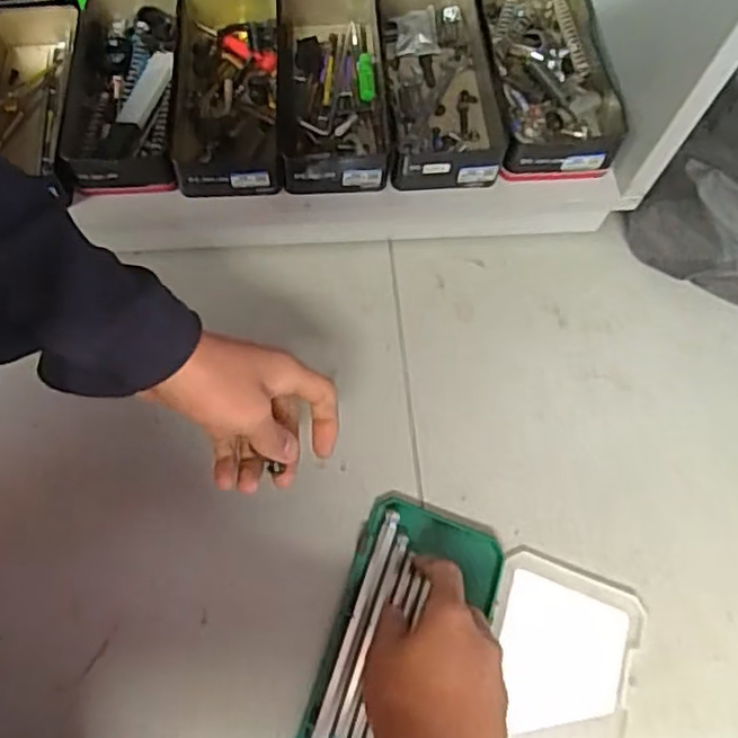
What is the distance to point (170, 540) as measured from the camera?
570 mm

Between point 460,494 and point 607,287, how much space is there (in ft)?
0.745

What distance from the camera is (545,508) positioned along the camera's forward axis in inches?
23.46

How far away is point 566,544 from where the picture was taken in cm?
58.8

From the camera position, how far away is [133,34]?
1.993 ft

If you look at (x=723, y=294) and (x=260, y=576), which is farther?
(x=723, y=294)

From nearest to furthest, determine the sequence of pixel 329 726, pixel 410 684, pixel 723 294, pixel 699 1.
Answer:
1. pixel 410 684
2. pixel 699 1
3. pixel 329 726
4. pixel 723 294

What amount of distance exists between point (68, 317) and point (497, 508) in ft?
1.224

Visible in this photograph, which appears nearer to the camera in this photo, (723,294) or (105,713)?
(105,713)

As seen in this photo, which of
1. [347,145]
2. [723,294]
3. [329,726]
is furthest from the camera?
[723,294]

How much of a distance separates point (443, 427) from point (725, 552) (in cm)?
21.2

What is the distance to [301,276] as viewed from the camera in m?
0.644

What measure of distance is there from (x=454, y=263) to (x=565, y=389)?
0.455 feet

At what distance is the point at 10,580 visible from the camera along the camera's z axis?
54.9 centimetres

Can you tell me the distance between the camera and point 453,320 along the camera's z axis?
0.645 m

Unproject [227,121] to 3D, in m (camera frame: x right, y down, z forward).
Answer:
(-0.121, -0.212, 0.590)

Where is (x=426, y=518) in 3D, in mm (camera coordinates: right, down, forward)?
(38, 106, 585)

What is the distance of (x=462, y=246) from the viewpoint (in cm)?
67.0

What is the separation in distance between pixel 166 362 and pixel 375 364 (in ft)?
0.885

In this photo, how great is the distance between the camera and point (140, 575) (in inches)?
22.13

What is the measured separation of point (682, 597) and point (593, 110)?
0.374 metres

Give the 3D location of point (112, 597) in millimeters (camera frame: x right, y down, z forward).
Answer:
(-192, 166, 556)
